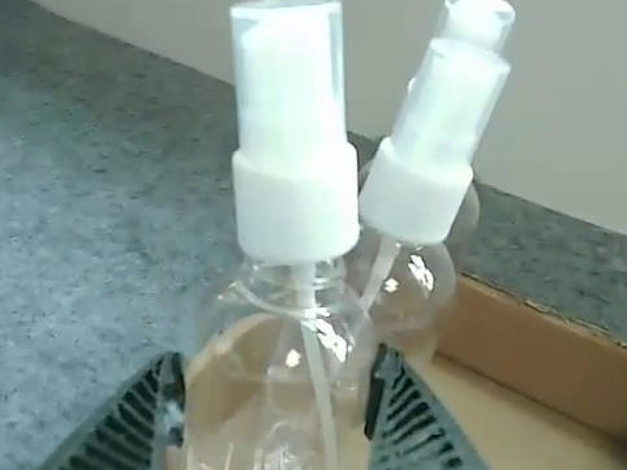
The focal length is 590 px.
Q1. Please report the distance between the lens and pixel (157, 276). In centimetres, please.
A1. 26.8

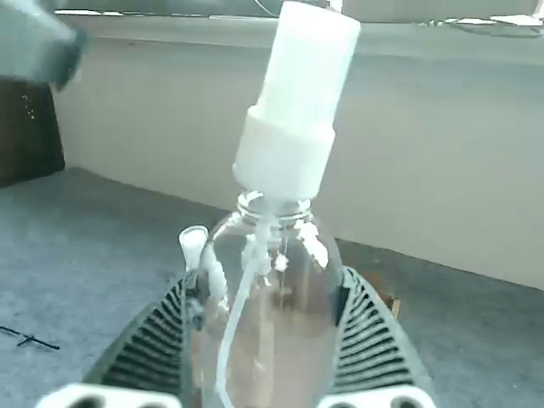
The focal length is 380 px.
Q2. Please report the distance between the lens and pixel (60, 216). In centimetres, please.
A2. 56.6

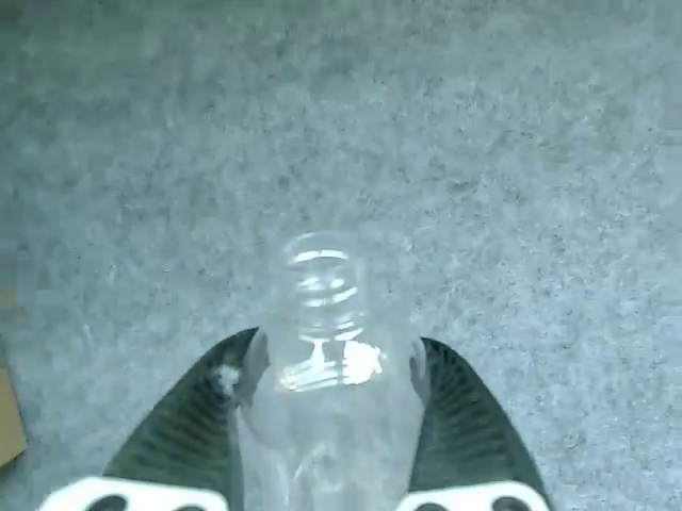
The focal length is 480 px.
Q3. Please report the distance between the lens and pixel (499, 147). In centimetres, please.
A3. 23.8

